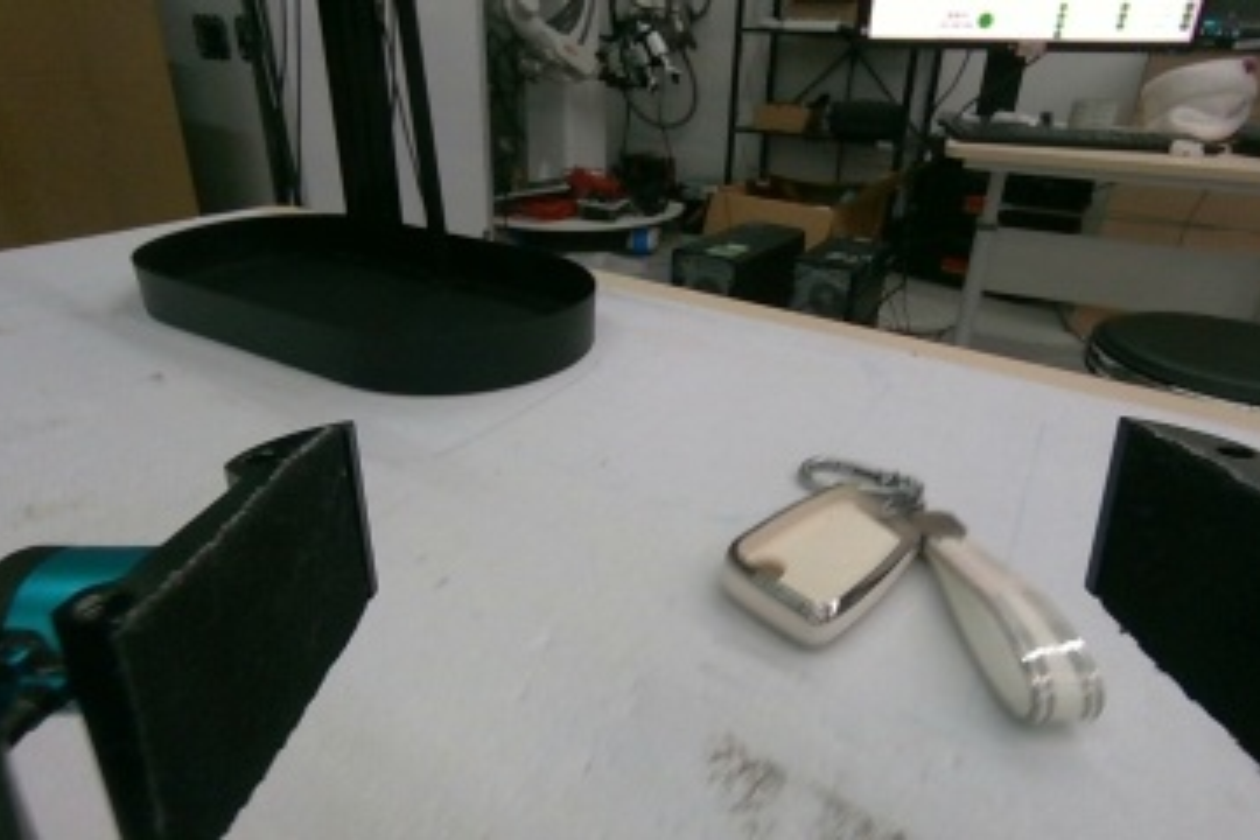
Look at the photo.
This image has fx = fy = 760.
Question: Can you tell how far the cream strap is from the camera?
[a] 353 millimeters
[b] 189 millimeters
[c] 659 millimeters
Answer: b

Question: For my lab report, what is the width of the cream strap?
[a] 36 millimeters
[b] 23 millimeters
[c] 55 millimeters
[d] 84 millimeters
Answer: b

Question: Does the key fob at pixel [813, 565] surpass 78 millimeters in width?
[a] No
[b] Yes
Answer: a

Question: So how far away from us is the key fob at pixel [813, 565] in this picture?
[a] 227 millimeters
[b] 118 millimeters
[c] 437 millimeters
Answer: a

